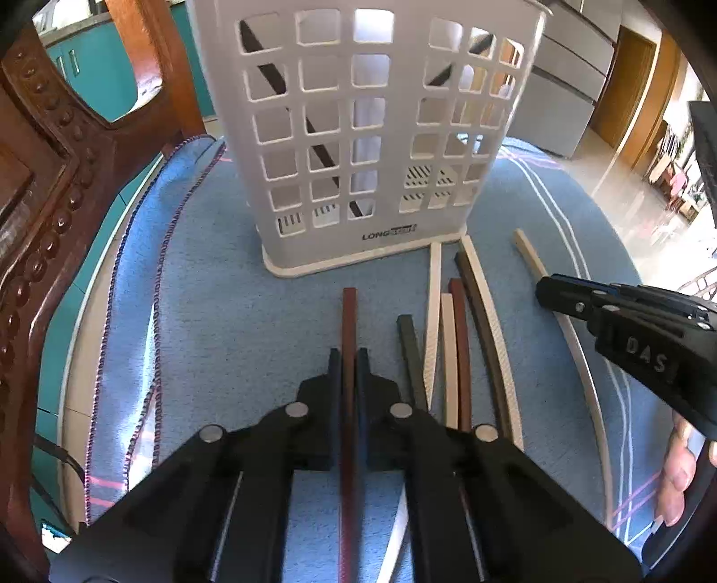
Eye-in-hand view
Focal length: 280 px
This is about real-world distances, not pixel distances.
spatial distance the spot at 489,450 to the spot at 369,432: 3.7 cm
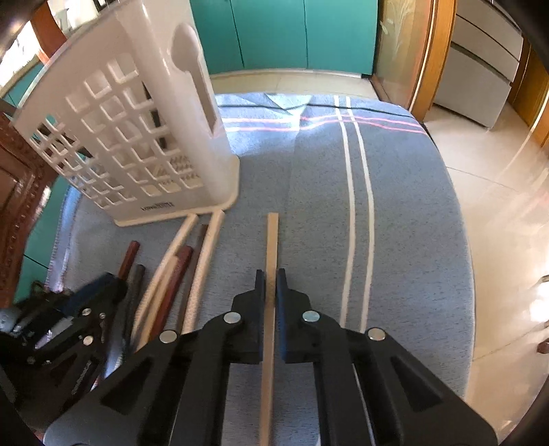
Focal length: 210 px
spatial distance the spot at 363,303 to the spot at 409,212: 7.4 cm
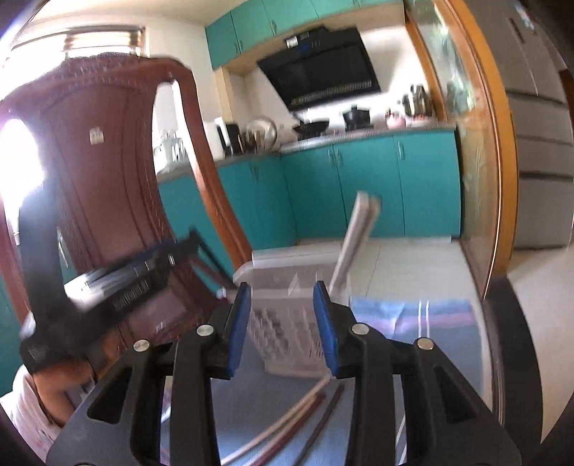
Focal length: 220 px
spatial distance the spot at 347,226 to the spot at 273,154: 71.8 cm
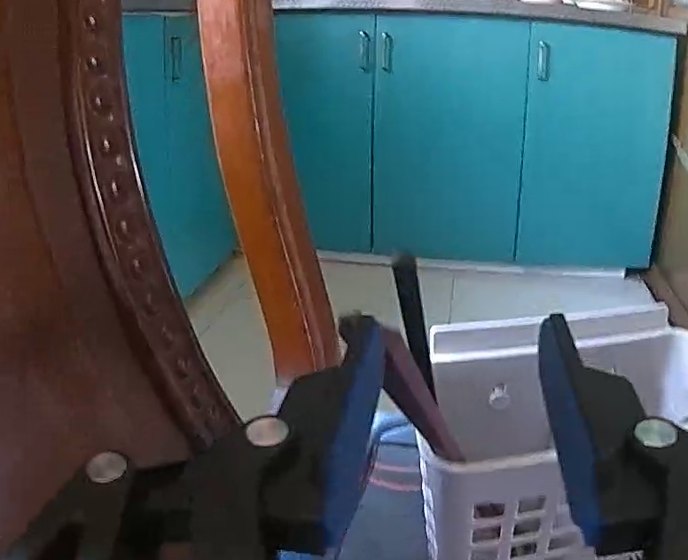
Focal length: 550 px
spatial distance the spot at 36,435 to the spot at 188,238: 119.9 cm
